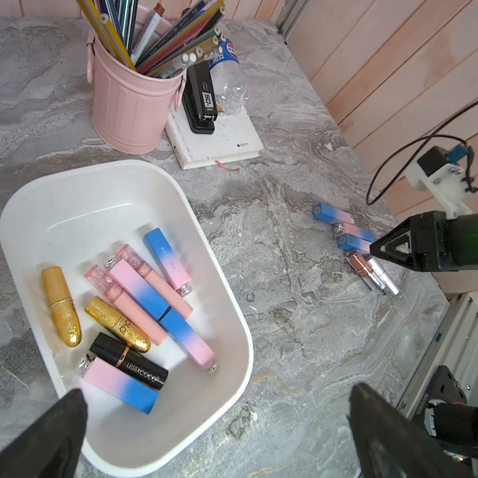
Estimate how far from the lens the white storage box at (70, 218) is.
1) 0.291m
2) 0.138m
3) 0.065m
1
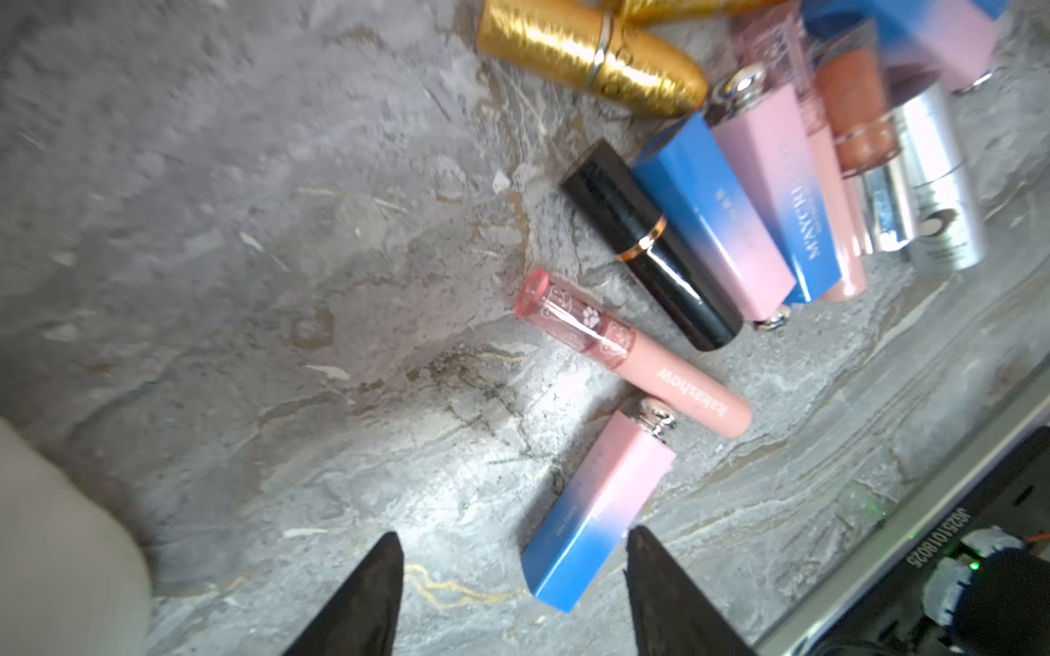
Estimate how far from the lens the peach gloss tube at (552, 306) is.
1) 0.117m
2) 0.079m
1
